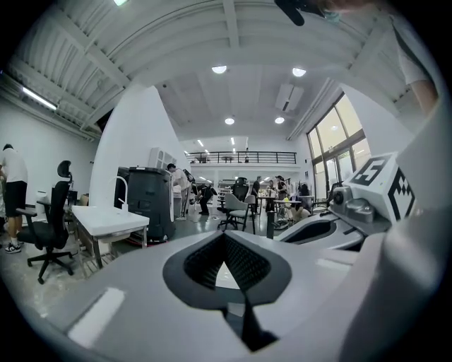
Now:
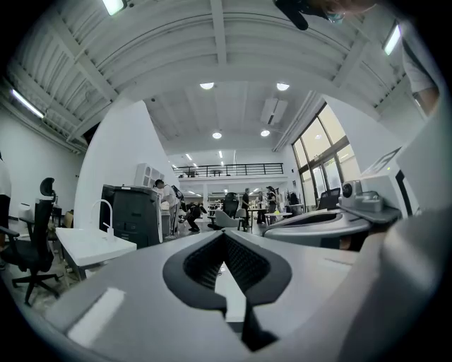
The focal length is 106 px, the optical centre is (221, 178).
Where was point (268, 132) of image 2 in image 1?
[282, 119]
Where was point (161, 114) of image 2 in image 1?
[173, 100]
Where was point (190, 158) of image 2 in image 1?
[202, 144]
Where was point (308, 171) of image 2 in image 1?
[321, 163]
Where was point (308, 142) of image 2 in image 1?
[324, 132]
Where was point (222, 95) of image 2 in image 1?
[235, 80]
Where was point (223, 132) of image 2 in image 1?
[236, 118]
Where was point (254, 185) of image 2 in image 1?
[265, 173]
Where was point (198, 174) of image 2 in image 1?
[209, 160]
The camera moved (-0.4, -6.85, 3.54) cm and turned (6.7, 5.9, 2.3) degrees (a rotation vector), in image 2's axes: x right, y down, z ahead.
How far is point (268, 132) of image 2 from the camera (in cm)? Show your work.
In image 1: (282, 119)
Lens distortion: too large to triangulate
Depth: about 549.7 cm
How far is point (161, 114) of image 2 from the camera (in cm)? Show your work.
In image 1: (173, 100)
Lens distortion: too large to triangulate
Depth: about 512.9 cm
